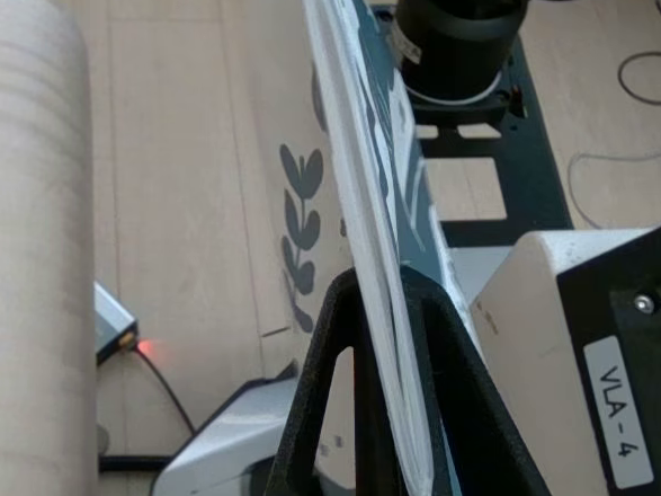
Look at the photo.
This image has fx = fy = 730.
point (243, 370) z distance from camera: 1.04 meters.
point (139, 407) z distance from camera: 0.98 meters.
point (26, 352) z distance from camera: 0.26 meters.
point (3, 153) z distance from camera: 0.29 meters.
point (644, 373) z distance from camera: 0.18 meters.
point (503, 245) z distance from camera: 0.49 meters.
